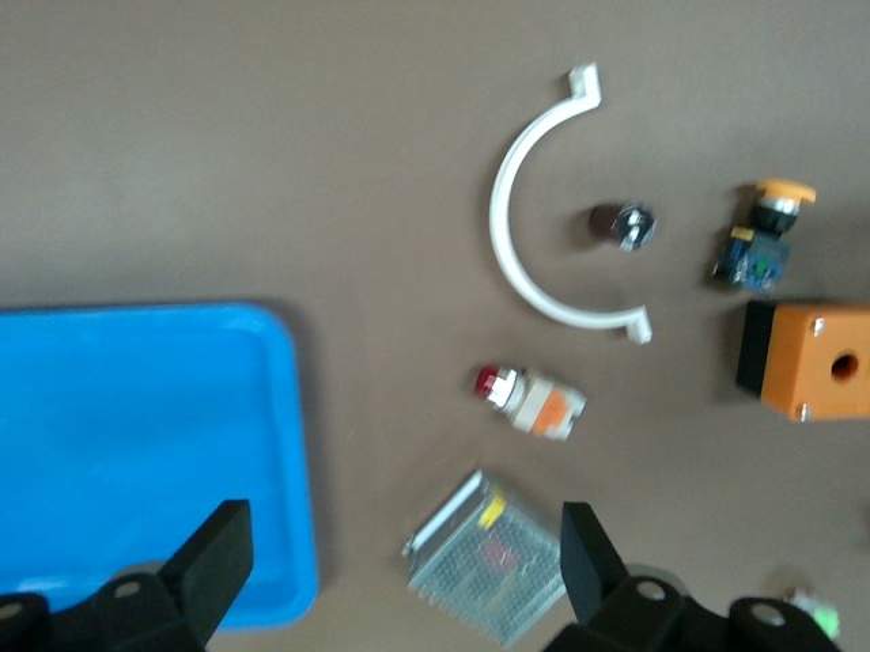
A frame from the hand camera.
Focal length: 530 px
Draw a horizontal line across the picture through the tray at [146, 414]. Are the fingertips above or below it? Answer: below
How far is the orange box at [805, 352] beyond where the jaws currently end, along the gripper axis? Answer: 21.0 cm
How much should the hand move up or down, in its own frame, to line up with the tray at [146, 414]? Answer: 2.1 cm down
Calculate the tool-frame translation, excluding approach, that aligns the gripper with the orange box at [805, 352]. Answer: 26.9 cm to the right, 2.9 cm up
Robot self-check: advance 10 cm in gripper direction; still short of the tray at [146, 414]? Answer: yes
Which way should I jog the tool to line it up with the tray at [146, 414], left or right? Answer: left
